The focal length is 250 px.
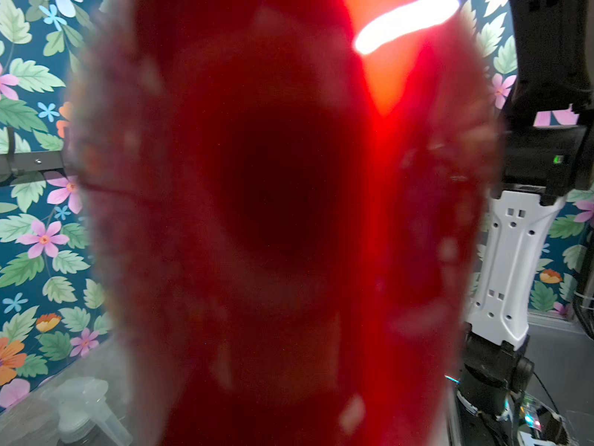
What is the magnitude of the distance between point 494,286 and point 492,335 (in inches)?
2.49

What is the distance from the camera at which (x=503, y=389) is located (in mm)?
342

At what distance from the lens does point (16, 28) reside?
414 millimetres

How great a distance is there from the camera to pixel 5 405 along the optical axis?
442mm

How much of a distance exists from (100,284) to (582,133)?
85.9 centimetres

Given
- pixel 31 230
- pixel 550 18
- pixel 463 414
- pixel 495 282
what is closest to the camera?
pixel 550 18

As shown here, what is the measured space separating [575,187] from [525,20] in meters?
0.163

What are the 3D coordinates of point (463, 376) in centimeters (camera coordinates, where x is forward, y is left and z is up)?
(38.2, -25.4, -21.9)

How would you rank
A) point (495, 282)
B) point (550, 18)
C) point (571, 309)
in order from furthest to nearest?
point (571, 309)
point (495, 282)
point (550, 18)

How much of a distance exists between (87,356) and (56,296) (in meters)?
0.140

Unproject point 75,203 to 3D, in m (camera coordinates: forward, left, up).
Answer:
(0.532, 0.486, 0.041)

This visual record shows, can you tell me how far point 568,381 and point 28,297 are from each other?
1049 millimetres

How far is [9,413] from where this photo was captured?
41.4cm

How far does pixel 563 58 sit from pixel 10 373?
896 mm

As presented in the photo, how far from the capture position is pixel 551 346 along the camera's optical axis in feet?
1.824

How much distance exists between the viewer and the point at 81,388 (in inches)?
9.17

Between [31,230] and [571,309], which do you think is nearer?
[31,230]

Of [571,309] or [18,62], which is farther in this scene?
[571,309]

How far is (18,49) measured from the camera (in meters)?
0.420

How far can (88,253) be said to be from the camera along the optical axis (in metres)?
0.563

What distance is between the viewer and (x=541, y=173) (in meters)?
0.266

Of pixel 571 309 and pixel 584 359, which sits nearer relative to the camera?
pixel 584 359

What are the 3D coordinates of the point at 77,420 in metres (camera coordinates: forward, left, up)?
(0.237, 0.216, -0.182)
